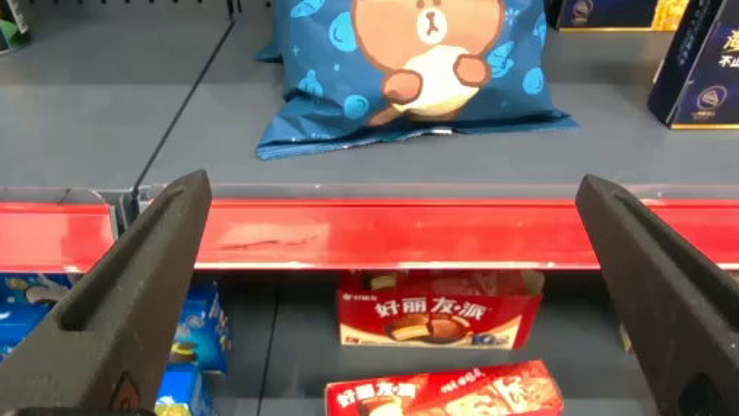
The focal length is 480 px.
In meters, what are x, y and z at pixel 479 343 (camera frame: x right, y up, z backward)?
(0.142, -0.176, -0.623)

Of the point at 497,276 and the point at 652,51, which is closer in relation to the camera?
the point at 652,51

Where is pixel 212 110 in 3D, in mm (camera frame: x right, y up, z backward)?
(-109, 68, -327)

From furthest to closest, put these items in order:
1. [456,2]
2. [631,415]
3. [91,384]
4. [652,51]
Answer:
[631,415], [652,51], [456,2], [91,384]

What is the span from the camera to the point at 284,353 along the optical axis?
2.015ft

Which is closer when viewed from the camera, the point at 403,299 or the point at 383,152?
the point at 383,152

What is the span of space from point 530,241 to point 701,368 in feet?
0.619

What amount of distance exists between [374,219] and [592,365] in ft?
1.612

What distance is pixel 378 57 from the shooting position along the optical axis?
254mm

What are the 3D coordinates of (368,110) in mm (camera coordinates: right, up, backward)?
(-1, 54, -264)

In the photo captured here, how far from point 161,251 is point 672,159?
0.952ft

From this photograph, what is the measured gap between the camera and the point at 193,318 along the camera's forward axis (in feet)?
1.729

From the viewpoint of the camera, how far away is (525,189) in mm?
260

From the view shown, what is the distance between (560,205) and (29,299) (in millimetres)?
581

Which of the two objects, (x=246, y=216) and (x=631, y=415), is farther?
(x=631, y=415)

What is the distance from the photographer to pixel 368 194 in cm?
26.2

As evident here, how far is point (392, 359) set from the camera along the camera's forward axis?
24.11 inches

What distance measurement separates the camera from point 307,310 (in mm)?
661

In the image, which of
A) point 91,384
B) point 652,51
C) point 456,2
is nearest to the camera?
point 91,384

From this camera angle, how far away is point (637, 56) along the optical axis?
39.8 centimetres

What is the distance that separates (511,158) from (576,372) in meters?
0.439

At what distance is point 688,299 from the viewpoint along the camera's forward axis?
0.083m

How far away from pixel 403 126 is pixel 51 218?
206 mm
